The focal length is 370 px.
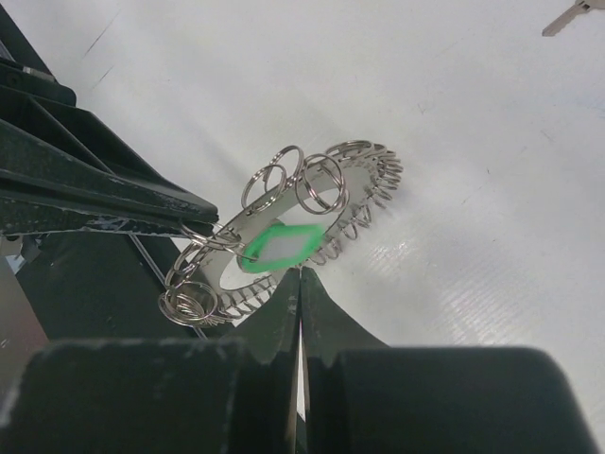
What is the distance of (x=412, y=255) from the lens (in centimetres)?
27.0

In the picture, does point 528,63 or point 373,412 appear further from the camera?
point 528,63

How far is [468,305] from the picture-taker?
0.26 metres

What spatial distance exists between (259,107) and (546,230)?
0.789ft

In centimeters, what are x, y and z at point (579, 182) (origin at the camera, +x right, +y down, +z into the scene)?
(18.2, -3.3, 24.2)

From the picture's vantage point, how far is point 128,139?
0.36m

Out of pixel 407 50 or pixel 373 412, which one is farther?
pixel 407 50

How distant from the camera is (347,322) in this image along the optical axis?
0.296 ft

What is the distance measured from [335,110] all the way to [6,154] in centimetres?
23.7

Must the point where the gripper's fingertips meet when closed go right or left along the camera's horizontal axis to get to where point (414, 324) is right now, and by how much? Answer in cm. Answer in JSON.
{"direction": "right", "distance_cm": 8.1}

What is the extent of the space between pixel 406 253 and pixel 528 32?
17.9 cm

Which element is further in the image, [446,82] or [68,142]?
[446,82]

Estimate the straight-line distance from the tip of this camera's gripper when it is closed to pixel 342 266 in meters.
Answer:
0.14

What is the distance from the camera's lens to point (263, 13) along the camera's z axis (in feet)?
1.08

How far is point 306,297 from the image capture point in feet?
0.36

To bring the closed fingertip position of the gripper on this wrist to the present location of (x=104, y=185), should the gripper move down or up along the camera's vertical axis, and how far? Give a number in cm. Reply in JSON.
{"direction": "up", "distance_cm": 3.2}

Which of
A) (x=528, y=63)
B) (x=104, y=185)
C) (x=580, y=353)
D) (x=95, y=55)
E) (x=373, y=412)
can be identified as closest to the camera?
(x=373, y=412)

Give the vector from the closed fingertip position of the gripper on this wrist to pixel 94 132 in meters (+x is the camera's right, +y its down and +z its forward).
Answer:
(-0.086, -0.059, 0.004)

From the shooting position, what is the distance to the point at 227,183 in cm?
32.3

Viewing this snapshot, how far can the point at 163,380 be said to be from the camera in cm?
3.1

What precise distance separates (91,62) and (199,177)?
196mm

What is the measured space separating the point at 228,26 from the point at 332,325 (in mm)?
340

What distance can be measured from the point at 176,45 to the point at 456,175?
0.29 m

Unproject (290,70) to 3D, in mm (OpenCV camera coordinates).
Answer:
(-11, -138, 315)

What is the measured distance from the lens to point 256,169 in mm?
315

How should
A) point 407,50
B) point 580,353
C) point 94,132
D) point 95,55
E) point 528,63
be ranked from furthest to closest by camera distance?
point 95,55
point 407,50
point 528,63
point 580,353
point 94,132

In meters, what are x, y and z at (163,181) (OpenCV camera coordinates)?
(-0.055, -0.020, 0.144)
